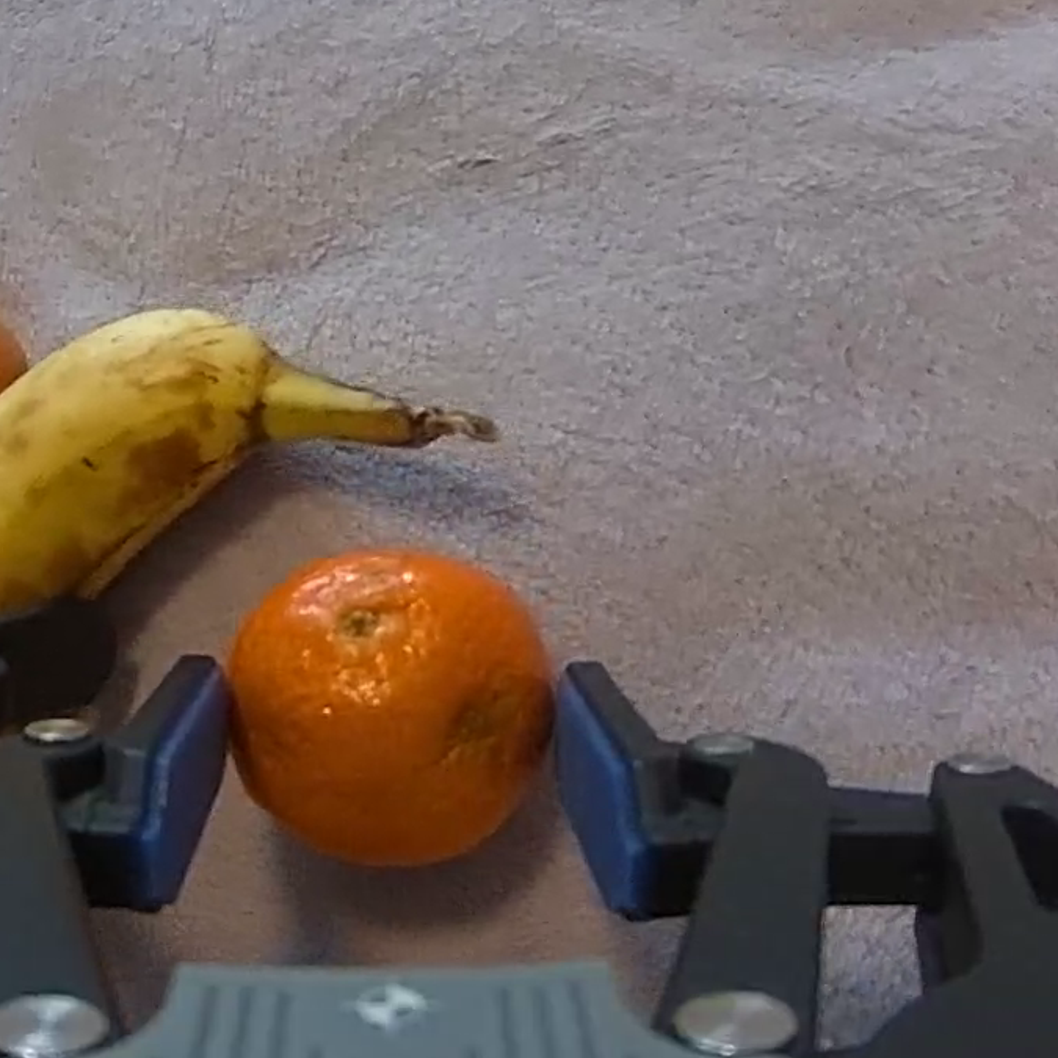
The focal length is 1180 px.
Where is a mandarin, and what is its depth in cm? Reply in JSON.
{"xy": [389, 701], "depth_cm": 13.5}
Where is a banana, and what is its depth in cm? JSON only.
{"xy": [66, 485], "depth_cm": 18.7}
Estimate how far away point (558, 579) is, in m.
0.188
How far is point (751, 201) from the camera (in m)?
0.206
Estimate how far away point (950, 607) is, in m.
0.167
